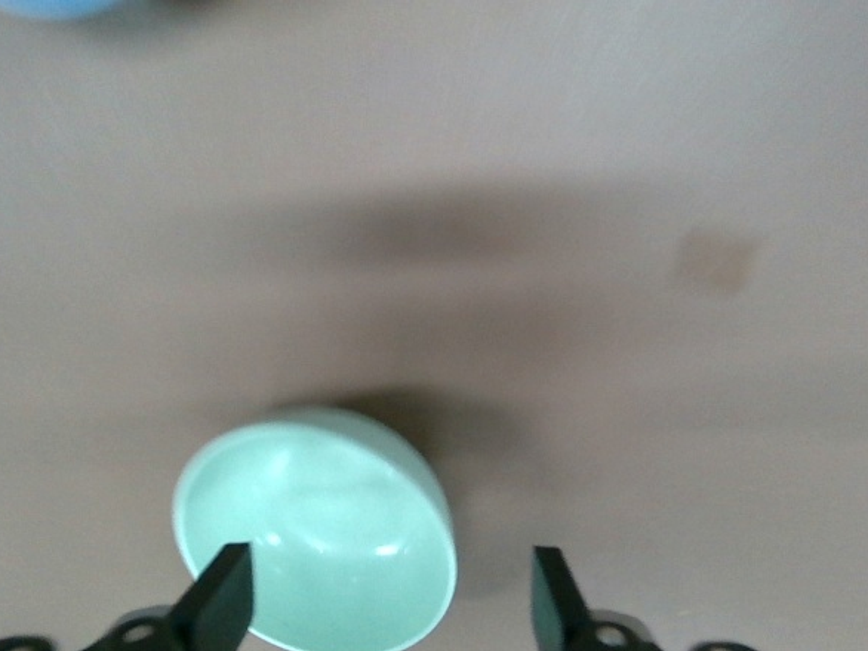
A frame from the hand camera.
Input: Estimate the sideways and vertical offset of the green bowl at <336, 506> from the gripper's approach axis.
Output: left by 1.5 inches, then down by 1.2 inches
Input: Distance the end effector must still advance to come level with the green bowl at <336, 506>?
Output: 4.9 inches
